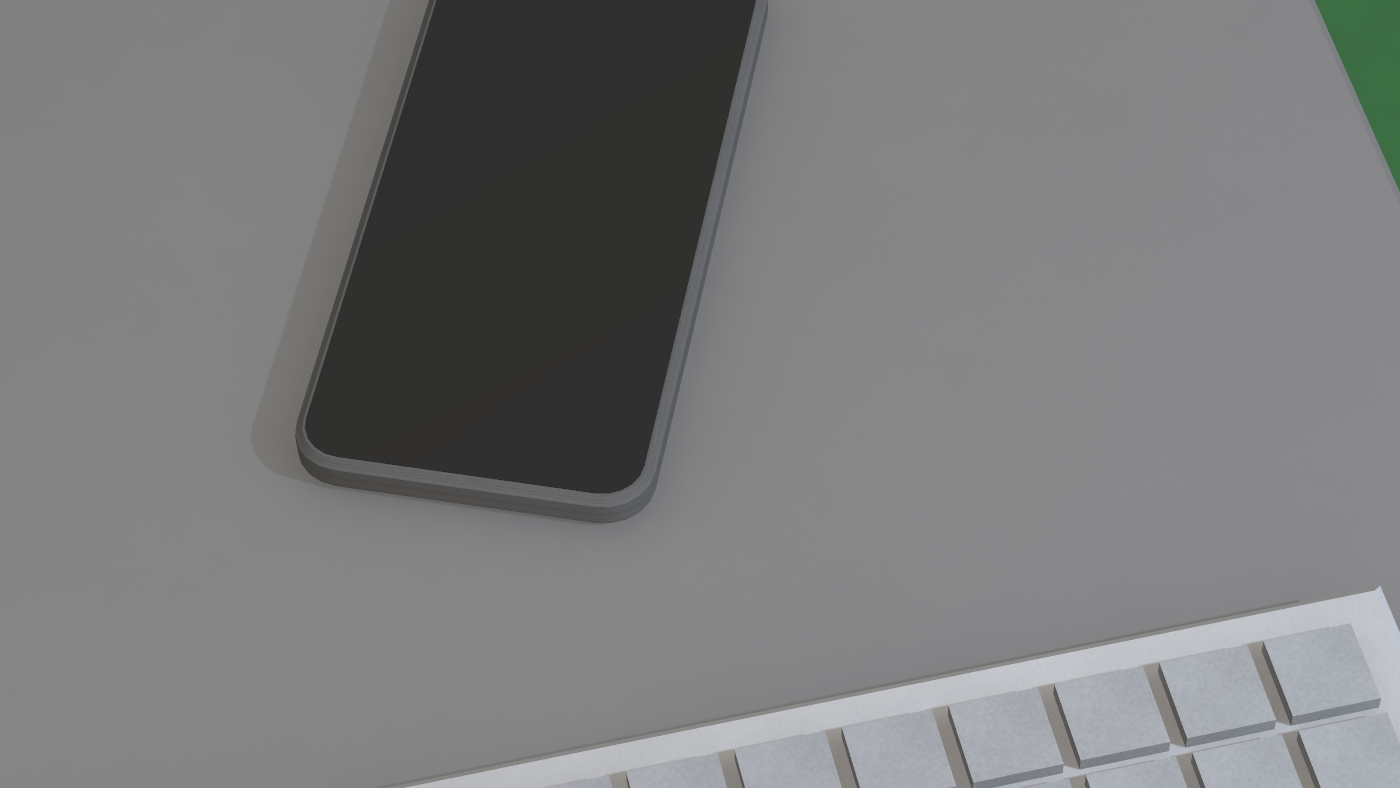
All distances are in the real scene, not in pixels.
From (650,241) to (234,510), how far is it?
9.6 centimetres

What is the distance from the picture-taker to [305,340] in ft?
2.332

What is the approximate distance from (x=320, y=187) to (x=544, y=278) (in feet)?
0.183

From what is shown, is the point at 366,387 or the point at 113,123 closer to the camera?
the point at 366,387

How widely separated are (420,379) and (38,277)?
8.4cm

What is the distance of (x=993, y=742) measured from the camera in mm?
633

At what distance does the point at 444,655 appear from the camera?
666mm

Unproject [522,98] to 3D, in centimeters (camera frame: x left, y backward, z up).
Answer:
(3.5, -73.7, 5.9)

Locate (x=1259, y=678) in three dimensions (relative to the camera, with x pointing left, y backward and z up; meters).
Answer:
(-0.097, -0.640, -0.049)

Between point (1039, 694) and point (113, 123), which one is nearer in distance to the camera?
point (1039, 694)

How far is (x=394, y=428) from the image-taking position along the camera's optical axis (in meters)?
0.687

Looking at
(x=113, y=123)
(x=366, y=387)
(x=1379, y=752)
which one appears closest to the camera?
(x=1379, y=752)

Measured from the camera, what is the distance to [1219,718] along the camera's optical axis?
0.636 meters

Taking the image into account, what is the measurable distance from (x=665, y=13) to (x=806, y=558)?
0.133m

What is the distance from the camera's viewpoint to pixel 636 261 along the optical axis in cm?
71.1

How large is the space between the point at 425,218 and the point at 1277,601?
0.591 ft

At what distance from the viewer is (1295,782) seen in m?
0.628

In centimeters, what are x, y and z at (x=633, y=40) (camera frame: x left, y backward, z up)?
(1.3, -74.6, 7.1)

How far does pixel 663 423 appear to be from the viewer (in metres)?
0.689

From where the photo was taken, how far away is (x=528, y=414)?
689mm

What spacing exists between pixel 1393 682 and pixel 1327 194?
0.125m

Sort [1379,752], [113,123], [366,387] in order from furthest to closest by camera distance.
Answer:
[113,123]
[366,387]
[1379,752]
